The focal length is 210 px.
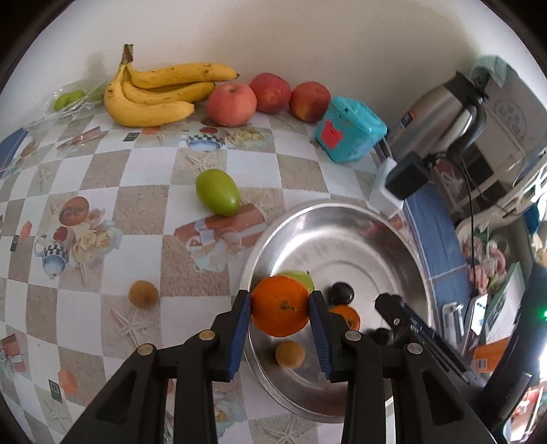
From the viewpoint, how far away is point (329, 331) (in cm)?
8.3

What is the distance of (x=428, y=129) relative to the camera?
0.951ft

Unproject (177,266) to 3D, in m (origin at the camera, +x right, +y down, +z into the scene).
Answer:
(-0.094, 0.025, 0.183)

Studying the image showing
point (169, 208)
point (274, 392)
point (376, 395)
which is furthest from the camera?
point (169, 208)

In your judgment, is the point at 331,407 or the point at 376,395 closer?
the point at 376,395

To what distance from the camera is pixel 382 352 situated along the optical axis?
0.232ft

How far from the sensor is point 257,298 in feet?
0.399

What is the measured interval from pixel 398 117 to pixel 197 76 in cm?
49.5

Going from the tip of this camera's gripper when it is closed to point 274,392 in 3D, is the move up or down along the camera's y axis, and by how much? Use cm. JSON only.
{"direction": "down", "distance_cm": 8.4}

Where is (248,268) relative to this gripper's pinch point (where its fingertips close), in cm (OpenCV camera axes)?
(-2.3, -1.2, 3.9)

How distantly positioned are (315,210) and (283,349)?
0.141 meters

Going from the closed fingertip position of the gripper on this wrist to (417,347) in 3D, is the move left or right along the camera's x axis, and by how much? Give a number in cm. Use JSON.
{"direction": "right", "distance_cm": 5.9}

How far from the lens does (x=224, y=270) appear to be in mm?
195

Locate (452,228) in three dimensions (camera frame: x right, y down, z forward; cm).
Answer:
(42.0, -2.9, 37.1)

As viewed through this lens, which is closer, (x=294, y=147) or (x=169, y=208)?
(x=169, y=208)

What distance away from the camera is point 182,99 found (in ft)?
0.797

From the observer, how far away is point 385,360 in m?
0.066

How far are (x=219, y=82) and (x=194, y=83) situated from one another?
0.152 feet

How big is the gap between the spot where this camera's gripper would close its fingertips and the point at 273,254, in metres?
0.071

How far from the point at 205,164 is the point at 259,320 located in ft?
0.654

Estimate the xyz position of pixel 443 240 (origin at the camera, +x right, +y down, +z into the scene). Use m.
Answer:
(0.345, 0.000, 0.334)

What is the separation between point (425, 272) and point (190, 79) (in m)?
0.486

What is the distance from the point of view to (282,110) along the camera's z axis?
1.049ft

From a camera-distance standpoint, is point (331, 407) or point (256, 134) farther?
point (256, 134)

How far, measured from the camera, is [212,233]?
206mm

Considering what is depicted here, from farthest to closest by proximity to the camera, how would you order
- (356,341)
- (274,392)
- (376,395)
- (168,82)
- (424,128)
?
(424,128) > (168,82) > (274,392) > (356,341) > (376,395)

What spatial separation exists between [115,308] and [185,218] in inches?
4.69
